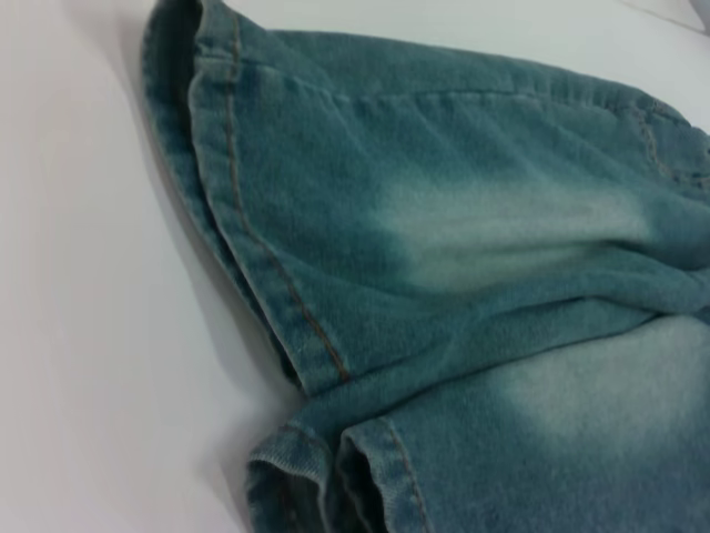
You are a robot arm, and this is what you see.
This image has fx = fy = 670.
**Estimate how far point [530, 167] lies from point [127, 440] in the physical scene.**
10.6 inches

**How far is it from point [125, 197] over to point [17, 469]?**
3.8 inches

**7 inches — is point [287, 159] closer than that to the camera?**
No

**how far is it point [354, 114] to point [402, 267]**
3.3 inches

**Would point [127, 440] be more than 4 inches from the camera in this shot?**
Yes

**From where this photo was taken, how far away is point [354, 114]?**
12.7 inches

